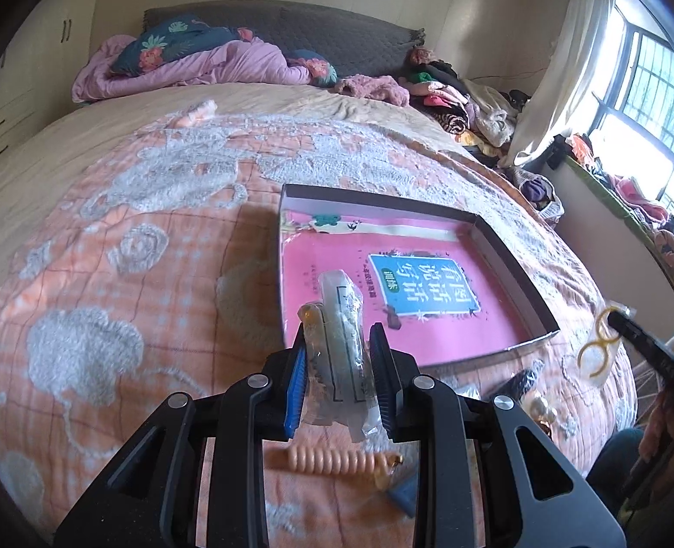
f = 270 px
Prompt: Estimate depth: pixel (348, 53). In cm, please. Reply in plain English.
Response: Pixel (348, 53) sits 139.2 cm from the camera.

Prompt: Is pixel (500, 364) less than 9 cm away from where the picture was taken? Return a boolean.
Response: False

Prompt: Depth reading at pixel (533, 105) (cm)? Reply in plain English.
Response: Measured from the camera, pixel (533, 105) is 115.1 cm away.

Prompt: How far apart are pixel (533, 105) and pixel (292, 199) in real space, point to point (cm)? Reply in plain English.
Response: The distance of pixel (533, 105) from pixel (292, 199) is about 191.9 cm.

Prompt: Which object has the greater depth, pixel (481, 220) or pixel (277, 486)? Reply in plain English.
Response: Of pixel (481, 220) and pixel (277, 486), the more remote from the camera is pixel (481, 220).

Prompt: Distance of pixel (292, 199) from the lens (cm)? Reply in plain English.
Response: The camera sees pixel (292, 199) at a depth of 30.9 cm.

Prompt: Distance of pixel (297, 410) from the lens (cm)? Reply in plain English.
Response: The z-distance from the camera to pixel (297, 410) is 7.3 cm.

